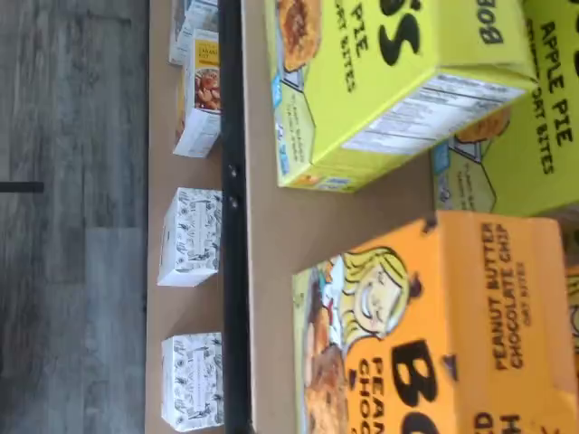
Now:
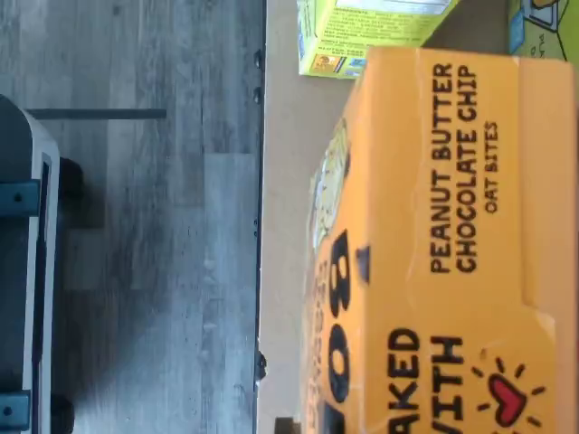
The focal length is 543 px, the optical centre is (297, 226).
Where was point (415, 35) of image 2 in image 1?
[385, 166]
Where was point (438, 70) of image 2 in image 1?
[484, 227]
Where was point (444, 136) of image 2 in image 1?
[493, 273]
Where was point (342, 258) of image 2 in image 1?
[419, 360]
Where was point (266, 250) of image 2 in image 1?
[258, 341]
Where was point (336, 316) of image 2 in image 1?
[412, 406]
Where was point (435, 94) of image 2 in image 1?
[484, 243]
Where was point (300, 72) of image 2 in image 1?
[280, 185]
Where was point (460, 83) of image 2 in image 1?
[498, 236]
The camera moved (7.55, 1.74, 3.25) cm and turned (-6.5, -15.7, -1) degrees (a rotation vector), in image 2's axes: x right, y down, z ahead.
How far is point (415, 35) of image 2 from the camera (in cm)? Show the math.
In image 1: (385, 166)
Lens distortion: small
Without the rotation = (385, 166) rotated by (6.5, 15.7, 1) degrees = (555, 97)
Disparity in x = 555 − 415 = 140 px
Pixels from centre = 555 − 297 = 258 px
Depth = (focal length × move right − pixels from centre × move ahead) / disparity = (543 × 7.55 − 258 × 3.25) / 140 = (4099.65 − 838.5) / 140 = 3261.15 / 140 = 23.3 cm
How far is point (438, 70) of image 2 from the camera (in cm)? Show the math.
In image 1: (484, 227)
Lens distortion: small
Without the rotation = (484, 227) rotated by (6.5, 15.7, 1) degrees = (676, 165)
Disparity in x = 676 − 438 = 238 px
Pixels from centre = 676 − 297 = 379 px
Depth = (focal length × move right − pixels from centre × move ahead) / disparity = (543 × 7.55 − 379 × 3.25) / 238 = (4099.65 − 1231.75) / 238 = 2867.9 / 238 = 12.1 cm
